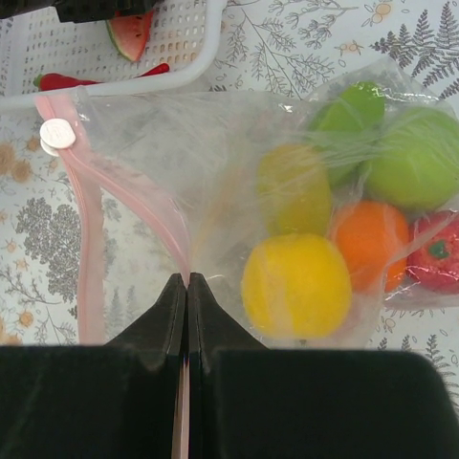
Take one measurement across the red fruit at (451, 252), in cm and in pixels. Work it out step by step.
True span ~ 6.4 cm
Endpoints: (451, 211), (451, 293)
Span in pixels = 293 - 211 = 82 px
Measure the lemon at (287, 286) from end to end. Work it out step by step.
True span ~ 7.8 cm
Endpoints: (242, 286), (350, 286)
Span in pixels = 350 - 242 = 108 px
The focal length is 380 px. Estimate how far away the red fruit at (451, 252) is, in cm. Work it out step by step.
Depth = focal length * true span / span in pixels = 380 * 6.4 / 82 = 29.7 cm
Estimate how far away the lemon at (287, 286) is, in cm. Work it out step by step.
Depth = focal length * true span / span in pixels = 380 * 7.8 / 108 = 27.4 cm
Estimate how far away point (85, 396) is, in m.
0.031
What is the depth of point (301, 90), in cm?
37.1
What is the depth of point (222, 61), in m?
0.403
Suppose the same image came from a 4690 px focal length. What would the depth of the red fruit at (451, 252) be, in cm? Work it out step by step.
Depth = focal length * true span / span in pixels = 4690 * 6.4 / 82 = 366.0 cm
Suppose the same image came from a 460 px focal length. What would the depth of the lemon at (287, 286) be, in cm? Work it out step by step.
Depth = focal length * true span / span in pixels = 460 * 7.8 / 108 = 33.2 cm
